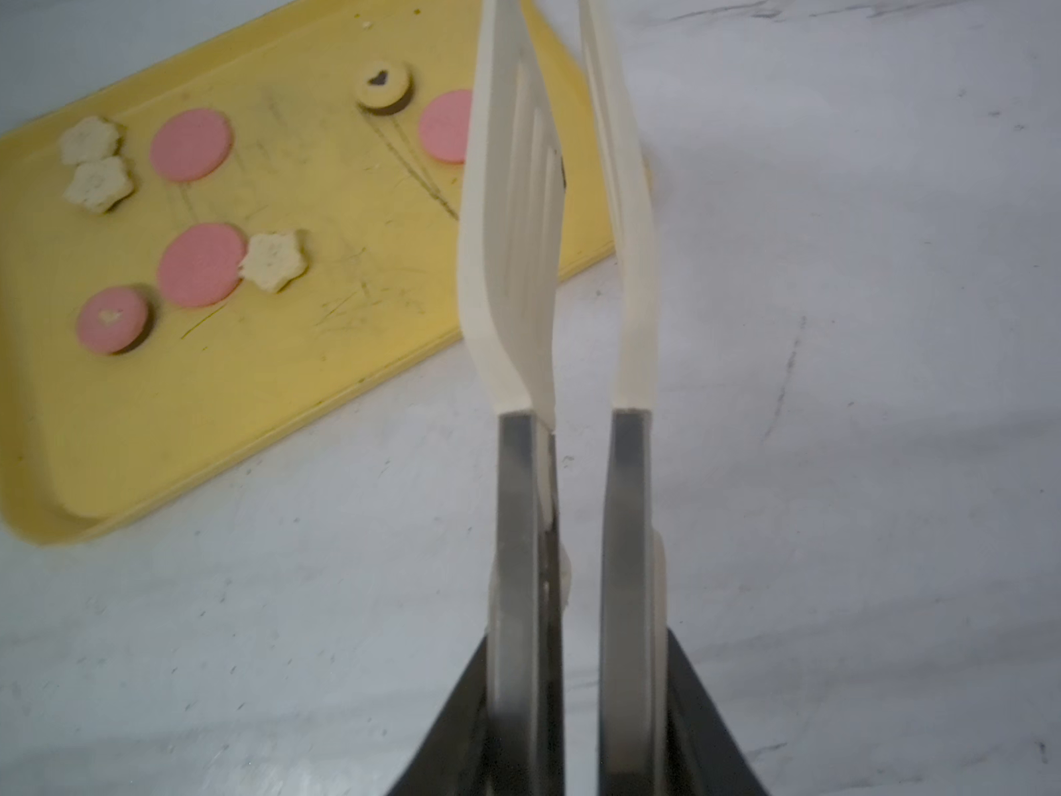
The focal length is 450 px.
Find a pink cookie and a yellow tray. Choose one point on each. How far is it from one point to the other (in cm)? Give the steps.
Pink cookie: pixel (199, 277), depth: about 21.3 cm
Yellow tray: pixel (120, 429), depth: about 19.5 cm
Gap across the image: about 7.0 cm
Depth gap = 21.3 - 19.5 = 1.8 cm
Total distance = sqrt(gap across the image^2 + depth gap^2) = sqrt(7.0^2 + 1.8^2) = 7.2 cm
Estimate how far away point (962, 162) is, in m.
0.221
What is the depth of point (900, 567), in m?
0.169
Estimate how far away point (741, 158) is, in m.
0.226
